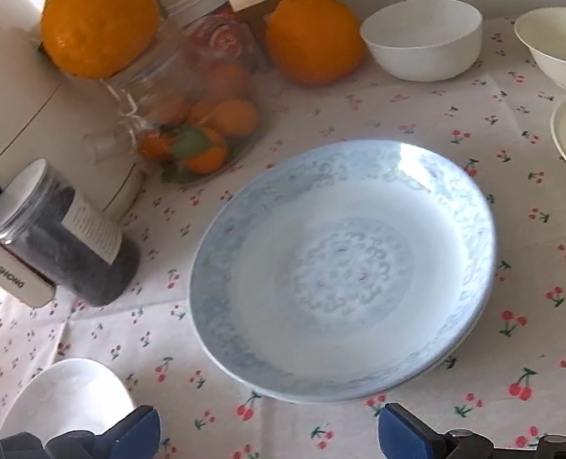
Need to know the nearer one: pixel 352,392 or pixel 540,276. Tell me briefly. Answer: Out of pixel 352,392 and pixel 540,276, closest to the camera is pixel 352,392.
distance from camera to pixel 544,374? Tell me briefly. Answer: Pixel 544,374 lies at roughly 0.181 meters from the camera.
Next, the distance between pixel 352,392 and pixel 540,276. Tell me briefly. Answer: As the crow flies, pixel 352,392 to pixel 540,276 is 0.131 meters.
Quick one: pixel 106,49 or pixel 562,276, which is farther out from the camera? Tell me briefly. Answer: Of pixel 562,276 and pixel 106,49, the more remote from the camera is pixel 106,49.
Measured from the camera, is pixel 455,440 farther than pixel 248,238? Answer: nope
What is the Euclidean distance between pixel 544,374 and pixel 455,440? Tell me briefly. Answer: A string stretched from pixel 544,374 to pixel 455,440 would measure 0.130 meters.
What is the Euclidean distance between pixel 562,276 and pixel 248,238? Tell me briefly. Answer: Straight-line distance, pixel 562,276 to pixel 248,238: 0.201 meters.
